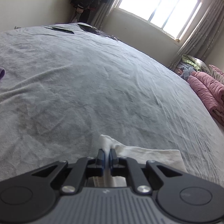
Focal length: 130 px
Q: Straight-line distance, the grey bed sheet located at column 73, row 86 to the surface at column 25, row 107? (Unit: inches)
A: Roughly 5.0 in.
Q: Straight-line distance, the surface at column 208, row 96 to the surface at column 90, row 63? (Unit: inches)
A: Roughly 45.0 in.
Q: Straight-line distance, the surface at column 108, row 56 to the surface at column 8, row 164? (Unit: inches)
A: Roughly 24.0 in.
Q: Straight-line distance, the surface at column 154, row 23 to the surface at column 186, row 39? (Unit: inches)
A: Roughly 26.5 in.
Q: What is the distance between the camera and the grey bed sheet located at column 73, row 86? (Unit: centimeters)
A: The depth is 28.2 cm.
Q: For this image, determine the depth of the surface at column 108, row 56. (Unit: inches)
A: Somewhere near 23.7 in.
